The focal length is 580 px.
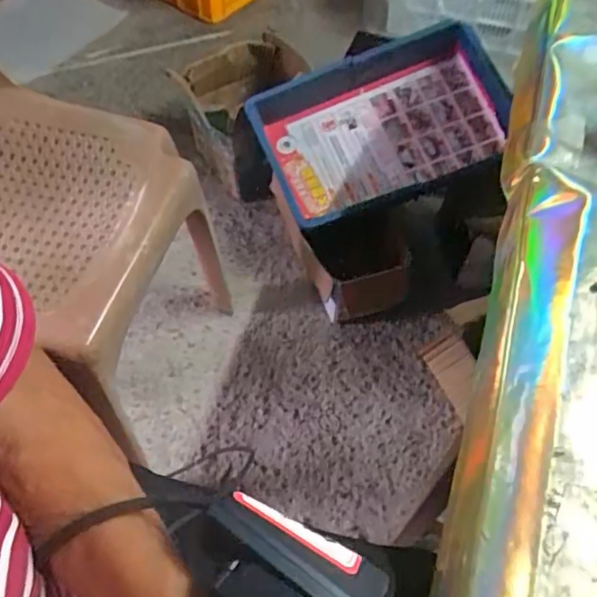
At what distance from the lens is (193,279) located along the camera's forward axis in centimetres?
107.9

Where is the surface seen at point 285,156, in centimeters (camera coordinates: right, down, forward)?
(-2.2, -25.4, 103.9)

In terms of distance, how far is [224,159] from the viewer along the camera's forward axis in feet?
3.702

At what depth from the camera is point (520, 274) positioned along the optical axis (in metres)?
0.489

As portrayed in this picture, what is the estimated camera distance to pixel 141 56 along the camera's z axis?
4.367ft

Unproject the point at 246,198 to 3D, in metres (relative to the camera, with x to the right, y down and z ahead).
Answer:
(-0.104, -0.199, 1.164)

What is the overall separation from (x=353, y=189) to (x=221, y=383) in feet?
1.302

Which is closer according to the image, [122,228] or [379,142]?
[122,228]

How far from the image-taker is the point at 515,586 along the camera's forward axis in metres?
0.346

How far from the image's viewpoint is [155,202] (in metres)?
0.663

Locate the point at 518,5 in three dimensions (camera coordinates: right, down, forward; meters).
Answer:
(0.519, -0.692, 1.369)

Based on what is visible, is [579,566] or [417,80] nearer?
[579,566]

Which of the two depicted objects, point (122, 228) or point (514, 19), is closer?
point (122, 228)

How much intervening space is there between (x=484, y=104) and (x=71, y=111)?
68.0cm

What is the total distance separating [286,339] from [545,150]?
575 mm

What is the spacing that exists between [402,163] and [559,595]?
2.569 feet

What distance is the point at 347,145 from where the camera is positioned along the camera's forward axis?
1059 mm

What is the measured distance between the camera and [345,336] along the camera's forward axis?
40.54 inches

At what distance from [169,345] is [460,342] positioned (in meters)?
0.492

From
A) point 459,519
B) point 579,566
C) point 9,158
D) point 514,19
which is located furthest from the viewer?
point 514,19

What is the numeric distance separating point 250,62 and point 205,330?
506mm

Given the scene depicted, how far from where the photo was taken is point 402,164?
1005 mm

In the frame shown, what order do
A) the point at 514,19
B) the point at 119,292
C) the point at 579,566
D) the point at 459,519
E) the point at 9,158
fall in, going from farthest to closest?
the point at 514,19 → the point at 9,158 → the point at 119,292 → the point at 459,519 → the point at 579,566
